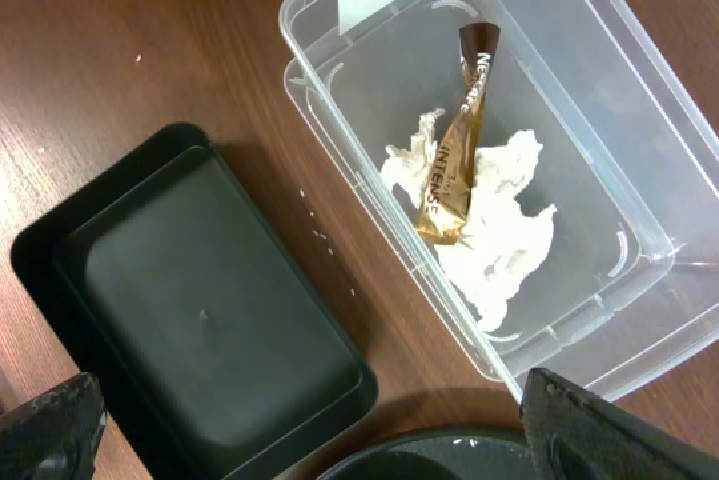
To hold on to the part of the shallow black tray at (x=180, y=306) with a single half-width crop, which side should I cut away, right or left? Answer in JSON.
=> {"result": "right"}
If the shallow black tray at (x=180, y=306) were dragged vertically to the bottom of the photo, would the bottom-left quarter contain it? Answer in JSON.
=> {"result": "yes"}
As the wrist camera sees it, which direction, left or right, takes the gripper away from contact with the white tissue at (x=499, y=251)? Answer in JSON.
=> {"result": "left"}
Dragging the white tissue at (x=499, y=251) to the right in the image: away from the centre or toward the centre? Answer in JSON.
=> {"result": "away from the centre"}
